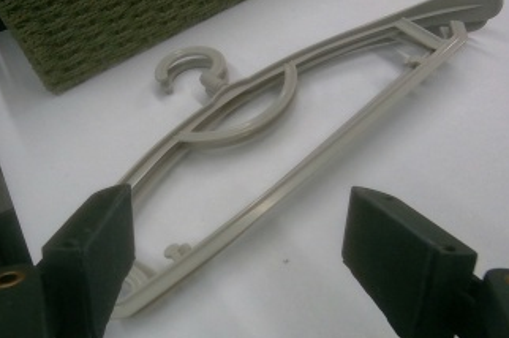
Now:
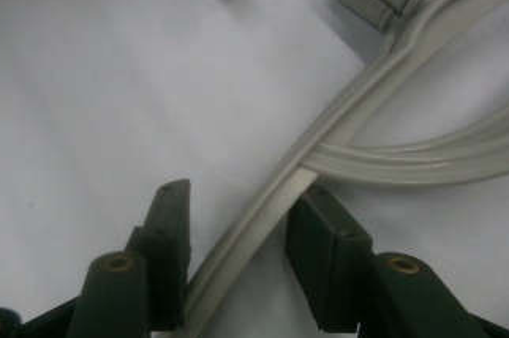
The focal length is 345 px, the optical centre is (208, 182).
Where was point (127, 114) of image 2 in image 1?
[116, 136]
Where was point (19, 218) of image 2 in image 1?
[59, 177]
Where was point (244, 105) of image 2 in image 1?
[168, 130]
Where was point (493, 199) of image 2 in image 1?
[264, 157]
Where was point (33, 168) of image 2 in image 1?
[69, 158]
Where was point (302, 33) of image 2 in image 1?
[195, 105]
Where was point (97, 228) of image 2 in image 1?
[96, 178]
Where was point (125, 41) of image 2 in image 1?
[119, 110]
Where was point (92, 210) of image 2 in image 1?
[94, 172]
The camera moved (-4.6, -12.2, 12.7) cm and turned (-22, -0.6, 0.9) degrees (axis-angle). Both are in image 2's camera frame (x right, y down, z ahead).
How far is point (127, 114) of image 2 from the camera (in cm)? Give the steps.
In image 1: (116, 136)
Lens distortion: small
Without the rotation = (116, 136) rotated by (22, 0.6, -0.9) degrees = (105, -12)
Disparity in y = -12 - 114 = -126 px
Pixels from centre = -12 - 182 = -194 px
Depth = (focal length * move down - pixels from centre * move ahead) / disparity = (345 * (-12.2) - (-194) * 12.7) / (-126) = (-4209 - (-2463.8)) / (-126) = -1745.2 / (-126) = 13.9 cm
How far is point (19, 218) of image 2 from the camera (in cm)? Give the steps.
In image 1: (59, 177)
Lens distortion: small
Without the rotation = (59, 177) rotated by (22, 0.6, -0.9) degrees = (50, 40)
Disparity in y = 40 - 218 = -178 px
Pixels from centre = 40 - 182 = -142 px
Depth = (focal length * move down - pixels from centre * move ahead) / disparity = (345 * (-12.2) - (-142) * 12.7) / (-178) = (-4209 - (-1803.4)) / (-178) = -2405.6 / (-178) = 13.5 cm
